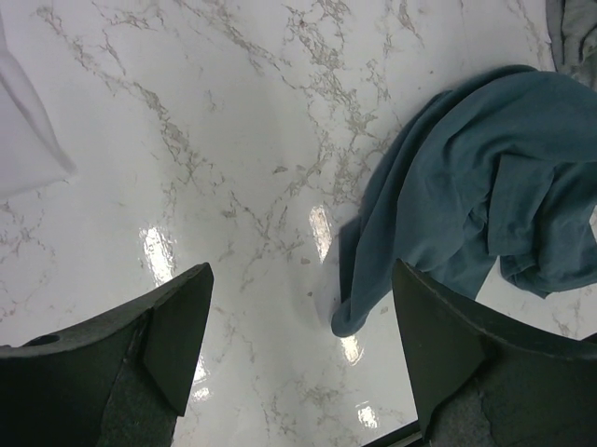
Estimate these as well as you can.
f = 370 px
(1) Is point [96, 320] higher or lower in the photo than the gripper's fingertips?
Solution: Lower.
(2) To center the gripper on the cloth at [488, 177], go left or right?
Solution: Right.
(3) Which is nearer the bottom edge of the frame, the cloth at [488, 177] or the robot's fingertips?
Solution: The robot's fingertips.
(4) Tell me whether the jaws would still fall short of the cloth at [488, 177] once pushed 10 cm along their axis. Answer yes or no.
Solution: Yes
